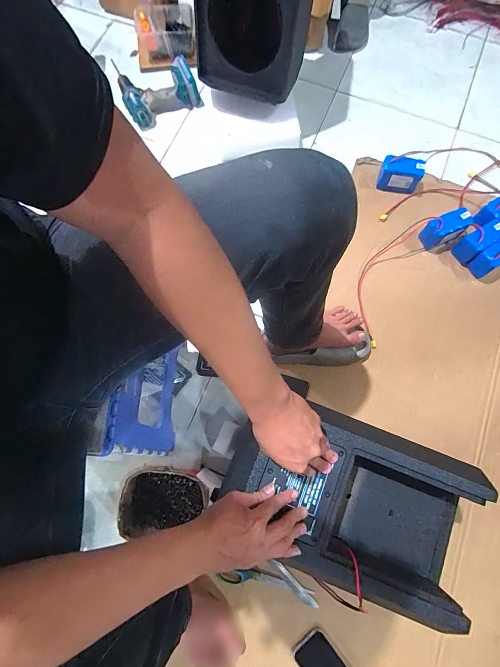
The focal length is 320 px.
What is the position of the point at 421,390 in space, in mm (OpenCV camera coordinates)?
(442, 150, 773)

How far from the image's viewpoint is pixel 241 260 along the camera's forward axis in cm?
33.4

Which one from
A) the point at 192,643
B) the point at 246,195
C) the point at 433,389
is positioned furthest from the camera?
the point at 433,389

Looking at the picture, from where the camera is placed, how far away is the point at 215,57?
33.86 inches

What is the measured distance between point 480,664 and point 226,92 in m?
1.446

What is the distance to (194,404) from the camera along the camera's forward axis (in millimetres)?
788

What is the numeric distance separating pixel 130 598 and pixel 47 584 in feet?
0.246

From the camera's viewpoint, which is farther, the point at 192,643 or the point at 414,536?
the point at 192,643

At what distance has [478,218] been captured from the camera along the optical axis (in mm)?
825

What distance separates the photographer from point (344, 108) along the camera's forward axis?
3.412 feet

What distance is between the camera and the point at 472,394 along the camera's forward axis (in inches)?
29.92

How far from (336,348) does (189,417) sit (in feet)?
1.301

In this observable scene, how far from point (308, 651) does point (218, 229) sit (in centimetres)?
83.4

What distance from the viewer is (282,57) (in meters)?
0.813

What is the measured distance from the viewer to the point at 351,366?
79.3 centimetres

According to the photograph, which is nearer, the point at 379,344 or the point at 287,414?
the point at 287,414

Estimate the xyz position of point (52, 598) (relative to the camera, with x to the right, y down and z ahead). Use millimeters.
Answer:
(-164, 225, 270)

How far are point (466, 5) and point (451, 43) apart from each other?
0.617ft

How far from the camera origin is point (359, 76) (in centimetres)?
105.9

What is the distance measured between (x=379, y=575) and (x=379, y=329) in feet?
1.846

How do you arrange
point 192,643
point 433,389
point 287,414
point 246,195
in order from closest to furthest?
point 246,195 → point 287,414 → point 192,643 → point 433,389

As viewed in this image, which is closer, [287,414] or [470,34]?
[287,414]

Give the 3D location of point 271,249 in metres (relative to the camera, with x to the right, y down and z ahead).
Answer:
(0.023, -0.081, 0.319)
